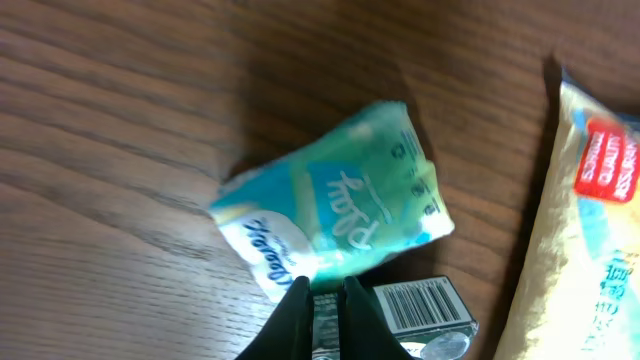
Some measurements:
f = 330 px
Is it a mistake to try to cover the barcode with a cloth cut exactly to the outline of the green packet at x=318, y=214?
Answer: no
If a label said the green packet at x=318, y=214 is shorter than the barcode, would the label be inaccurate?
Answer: yes
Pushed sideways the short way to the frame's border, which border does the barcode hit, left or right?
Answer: right
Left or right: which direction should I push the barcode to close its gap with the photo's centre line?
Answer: left
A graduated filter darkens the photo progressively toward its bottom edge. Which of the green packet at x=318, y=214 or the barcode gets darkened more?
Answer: the barcode
